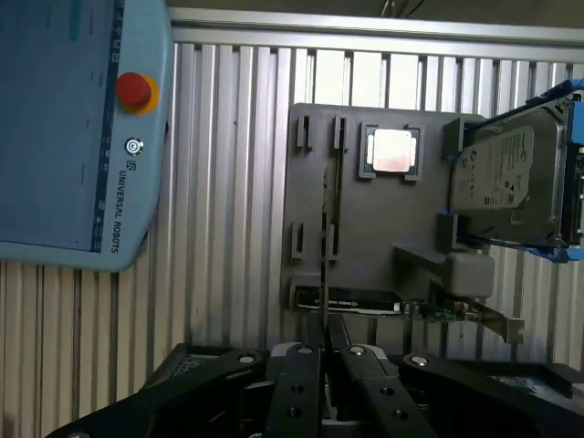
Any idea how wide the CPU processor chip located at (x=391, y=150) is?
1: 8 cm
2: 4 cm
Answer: 2
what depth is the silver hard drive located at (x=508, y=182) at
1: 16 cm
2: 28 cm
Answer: 2
